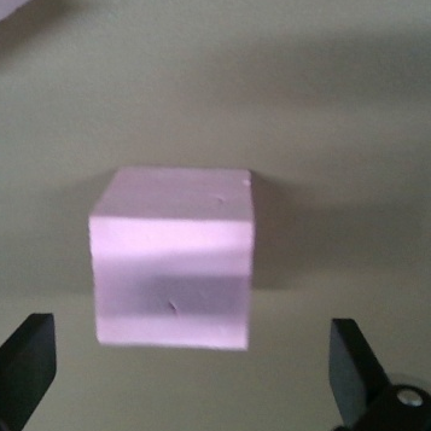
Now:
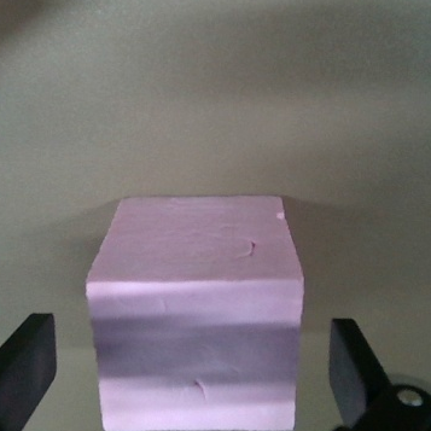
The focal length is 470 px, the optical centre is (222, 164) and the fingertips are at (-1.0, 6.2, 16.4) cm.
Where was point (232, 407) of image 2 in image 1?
[198, 325]
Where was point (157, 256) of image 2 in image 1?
[145, 204]
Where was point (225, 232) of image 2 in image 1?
[200, 191]
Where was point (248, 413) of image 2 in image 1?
[211, 331]
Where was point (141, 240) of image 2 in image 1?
[134, 193]
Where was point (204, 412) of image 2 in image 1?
[177, 328]
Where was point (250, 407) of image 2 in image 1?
[212, 326]
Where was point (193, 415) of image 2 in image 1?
[168, 331]
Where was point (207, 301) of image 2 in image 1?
[180, 236]
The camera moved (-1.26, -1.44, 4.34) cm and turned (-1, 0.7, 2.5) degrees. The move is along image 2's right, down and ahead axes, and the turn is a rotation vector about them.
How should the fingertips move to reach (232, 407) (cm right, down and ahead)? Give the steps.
In image 1: (198, 325)
Lens distortion: small
Without the rotation = (198, 325) rotated by (1, -0.7, -2.5) degrees = (199, 317)
Parallax in y = 317 - 407 = -90 px
Pixels from centre = 317 - 164 = 153 px
Depth = (focal length · move down - pixels from centre · move ahead) / parallax = (470 · (-1.44) - 153 · 4.34) / (-90) = (-676.8 - 664.02) / (-90) = -1340.82 / (-90) = 14.9 cm
Right of the camera = (x - centre x) · depth / focal length = (232 - 222) · 14.9 / 470 = 0.3 cm
Down from the camera = (y - centre y) · depth / focal length = (407 - 164) · 14.9 / 470 = 7.7 cm
Offset = (right, down, depth) - fingertips = (0.3, 7.7, 14.9) - (-1.0, 6.2, 16.4) = (1.3, 1.5, -1.5) cm
Would the fingertips close on that exact spot? maybe
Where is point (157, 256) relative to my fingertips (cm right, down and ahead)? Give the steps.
In image 1: (145, 204)
Lens distortion: small
Without the rotation = (145, 204) rotated by (1, -0.7, -2.5) degrees = (141, 199)
Parallax in y = 199 - 256 = -57 px
Pixels from centre = 199 - 164 = 35 px
Depth = (focal length · move down - pixels from centre · move ahead) / parallax = (470 · (-1.44) - 35 · 4.34) / (-57) = (-676.8 - 151.9) / (-57) = -828.7 / (-57) = 14.5 cm
Right of the camera = (x - centre x) · depth / focal length = (157 - 222) · 14.5 / 470 = -2.0 cm
Down from the camera = (y - centre y) · depth / focal length = (256 - 164) · 14.5 / 470 = 2.8 cm
Offset = (right, down, depth) - fingertips = (-2.0, 2.8, 14.5) - (-1.0, 6.2, 16.4) = (-1.0, -3.4, -1.9) cm
Would the fingertips close on that exact spot? no
